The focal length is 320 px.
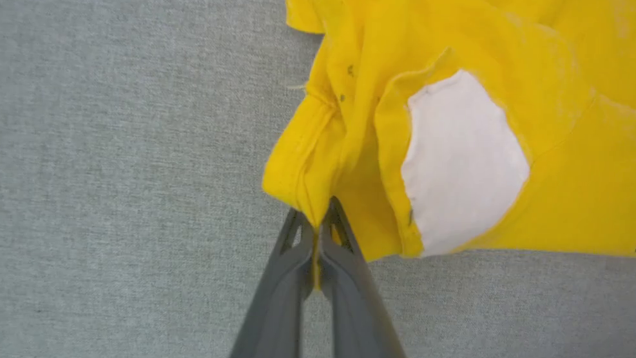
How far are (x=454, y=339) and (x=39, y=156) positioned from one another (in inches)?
8.01

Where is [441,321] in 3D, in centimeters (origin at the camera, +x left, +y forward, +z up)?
(-6.1, 15.9, -7.0)

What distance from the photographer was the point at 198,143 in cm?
13.2

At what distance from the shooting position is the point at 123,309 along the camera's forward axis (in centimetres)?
13.8

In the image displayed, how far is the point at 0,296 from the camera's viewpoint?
126 mm

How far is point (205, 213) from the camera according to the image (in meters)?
0.13

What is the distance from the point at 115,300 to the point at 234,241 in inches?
2.23

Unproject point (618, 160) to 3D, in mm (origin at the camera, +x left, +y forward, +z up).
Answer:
(-148, 147, 8)

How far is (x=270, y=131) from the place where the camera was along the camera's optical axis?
136 millimetres

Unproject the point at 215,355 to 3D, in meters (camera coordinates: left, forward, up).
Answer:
(0.045, 0.144, -0.077)

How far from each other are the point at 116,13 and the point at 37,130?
0.06 metres

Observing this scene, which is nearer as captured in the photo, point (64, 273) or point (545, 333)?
point (64, 273)

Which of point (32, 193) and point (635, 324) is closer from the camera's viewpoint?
point (32, 193)

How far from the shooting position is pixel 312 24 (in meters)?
0.13

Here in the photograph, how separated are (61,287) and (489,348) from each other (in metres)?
0.20

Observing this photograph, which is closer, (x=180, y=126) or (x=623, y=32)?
(x=180, y=126)

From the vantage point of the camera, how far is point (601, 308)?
0.559 feet

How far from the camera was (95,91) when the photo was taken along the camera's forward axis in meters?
0.13

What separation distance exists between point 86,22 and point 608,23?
10.33 inches

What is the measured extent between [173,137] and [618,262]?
0.24 metres

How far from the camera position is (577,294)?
0.17 m
